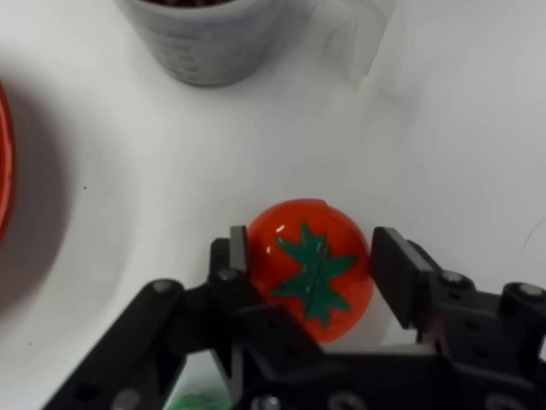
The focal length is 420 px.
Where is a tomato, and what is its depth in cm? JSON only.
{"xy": [307, 242], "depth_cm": 16.6}
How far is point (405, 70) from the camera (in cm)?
21.0
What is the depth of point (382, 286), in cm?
15.9
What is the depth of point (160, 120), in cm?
21.5
